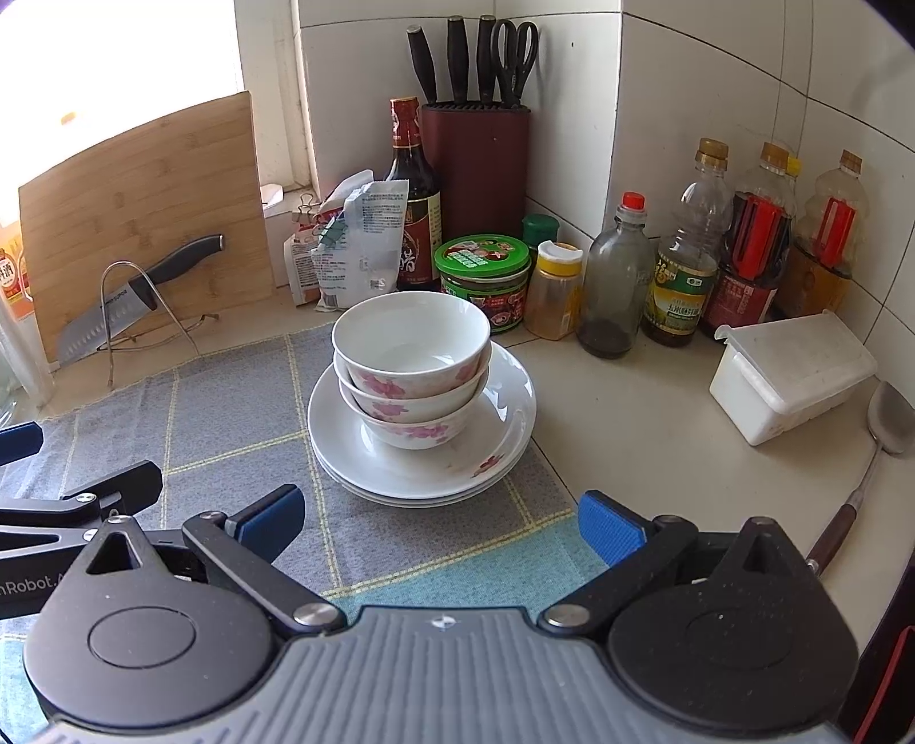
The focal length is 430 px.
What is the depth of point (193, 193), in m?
0.383
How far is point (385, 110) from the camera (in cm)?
45.9
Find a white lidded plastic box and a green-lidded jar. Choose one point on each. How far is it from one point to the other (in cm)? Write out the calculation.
White lidded plastic box: pixel (792, 378), depth ≈ 29.7 cm
Green-lidded jar: pixel (484, 281), depth ≈ 42.0 cm
Offset across the image ≈ 30.1 cm
Depth offset = 42.0 - 29.7 = 12.3 cm
Total distance = sqrt(offset across the image^2 + depth offset^2) = sqrt(30.1^2 + 12.3^2) = 32.5 cm
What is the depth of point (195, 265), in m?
0.413
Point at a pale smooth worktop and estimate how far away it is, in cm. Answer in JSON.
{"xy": [629, 435], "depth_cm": 36.0}
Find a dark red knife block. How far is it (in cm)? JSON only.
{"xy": [478, 166], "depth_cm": 44.7}
